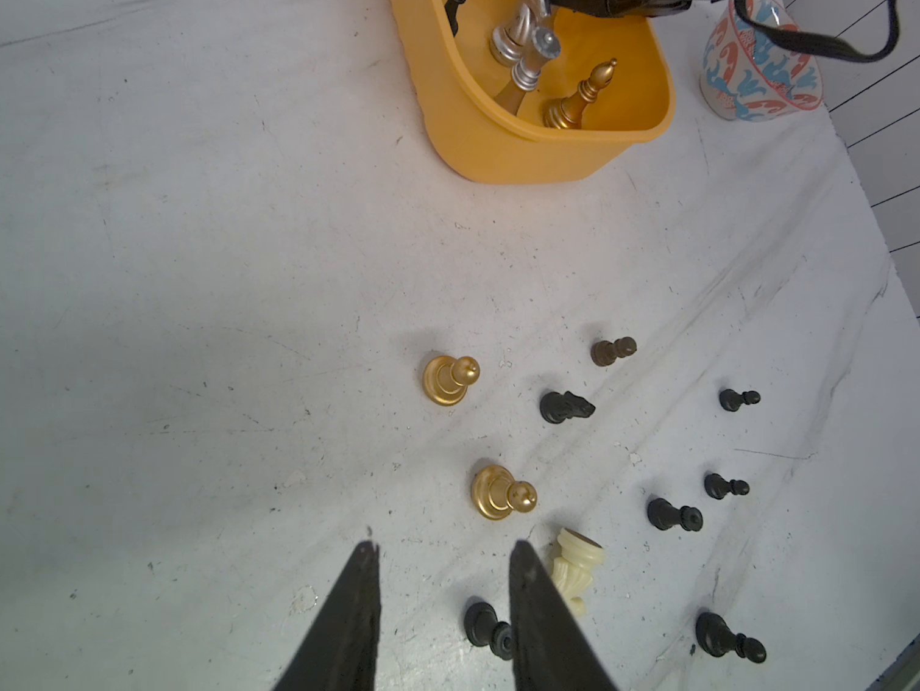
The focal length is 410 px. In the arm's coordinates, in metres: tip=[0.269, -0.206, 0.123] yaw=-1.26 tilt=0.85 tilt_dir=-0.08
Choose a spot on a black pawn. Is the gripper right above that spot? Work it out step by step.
Black pawn: pixel (486, 625)
Spot straight below the gripper: (342, 512)
Error right in the image ≈ 0.067 m
Error up in the image ≈ -0.048 m
Image right, in the arm's axes = (cos(yaw), sin(yaw)) = (cos(-1.26), sin(-1.26)) = (0.306, -0.952)
Image up, in the arm's axes = (-sin(yaw), cos(yaw)) = (0.952, 0.306)
Move = error right * image right + error up * image up = 0.067 * (0.306, -0.952) + (-0.048) * (0.952, 0.306) = (-0.025, -0.078) m
New position = tip + move = (0.269, -0.206) + (-0.025, -0.078) = (0.244, -0.284) m
Length of the move = sqrt((-0.025)^2 + (-0.078)^2) = 0.082 m
Lined up (within 0.02 m)? 0.082 >= 0.02, so no
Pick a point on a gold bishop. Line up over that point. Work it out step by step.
Gold bishop: pixel (583, 94)
Spot straight below the gripper: (342, 512)
Error right in the image ≈ 0.137 m
Error up in the image ≈ 0.239 m
Image right, in the arm's axes = (cos(yaw), sin(yaw)) = (cos(-1.26), sin(-1.26)) = (0.306, -0.952)
Image up, in the arm's axes = (-sin(yaw), cos(yaw)) = (0.952, 0.306)
Move = error right * image right + error up * image up = 0.137 * (0.306, -0.952) + 0.239 * (0.952, 0.306) = (0.269, -0.057) m
New position = tip + move = (0.269, -0.206) + (0.269, -0.057) = (0.538, -0.263) m
Length of the move = sqrt(0.269^2 + (-0.057)^2) = 0.275 m
Lined up before the move (within 0.02 m)? 0.275 >= 0.02, so no
